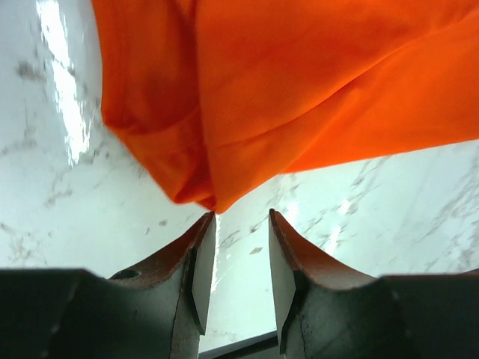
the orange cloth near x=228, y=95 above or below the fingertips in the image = Above.
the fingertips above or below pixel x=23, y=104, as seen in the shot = Below.
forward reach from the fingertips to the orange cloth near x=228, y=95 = 1.6 inches.
